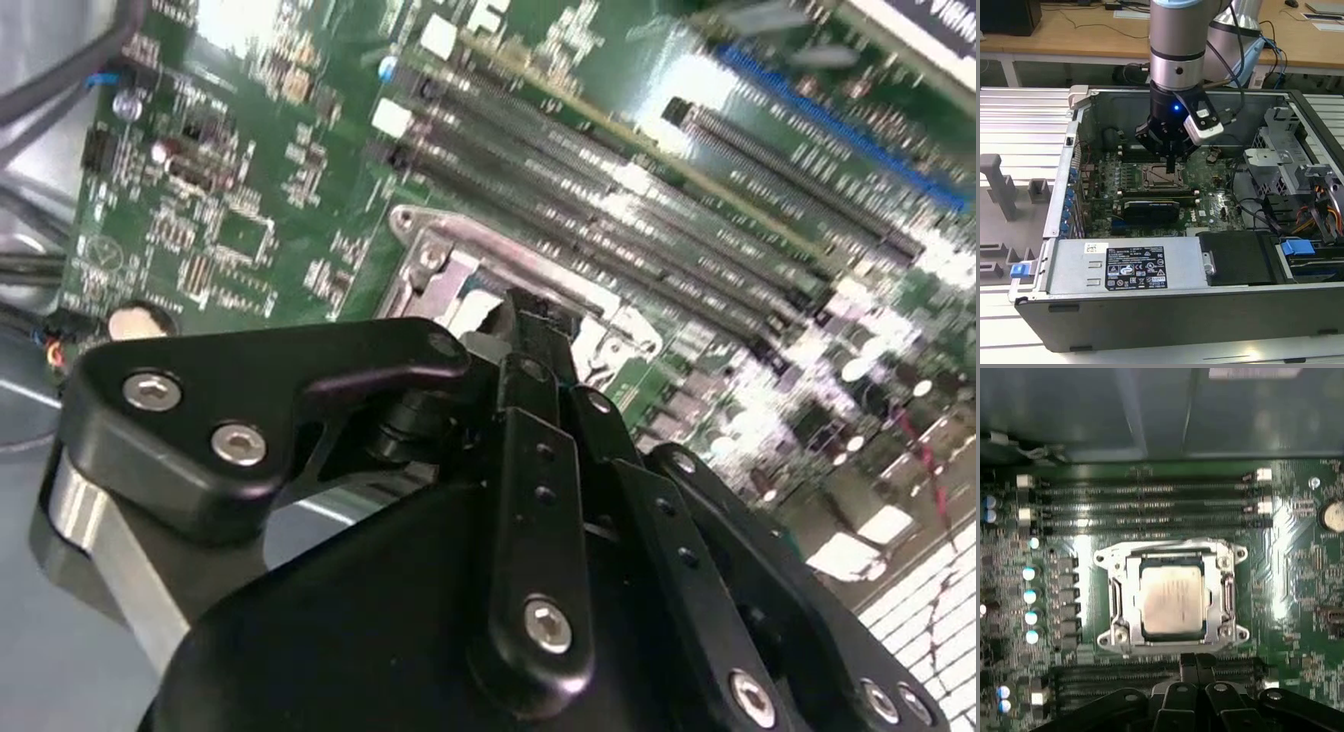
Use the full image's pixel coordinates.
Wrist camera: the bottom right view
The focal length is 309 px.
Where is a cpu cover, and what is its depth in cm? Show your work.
Location: (1133, 567)
Edge pixels: (1109, 599), (1234, 594)
Apparent size = √((1234 - 1109)² + (599 - 594)²) = 125 px
Physical size ≈ 8.2 cm
Depth = focal length × physical size / apparent size = 309 × 8.2 / 125 = 20.3 cm
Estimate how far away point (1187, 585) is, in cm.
20.0
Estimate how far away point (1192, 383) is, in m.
0.11
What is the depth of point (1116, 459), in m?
0.20
